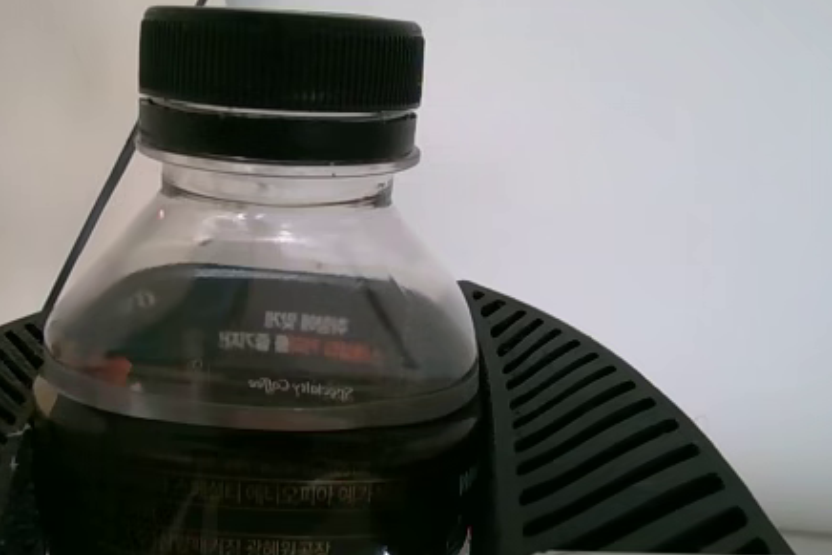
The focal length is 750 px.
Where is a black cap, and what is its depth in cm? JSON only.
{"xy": [306, 65], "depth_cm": 8.9}
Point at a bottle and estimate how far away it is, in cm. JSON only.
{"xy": [256, 452], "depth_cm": 8.4}
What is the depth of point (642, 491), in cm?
8.1
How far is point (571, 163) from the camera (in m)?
0.739
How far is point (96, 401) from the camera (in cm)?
8.8
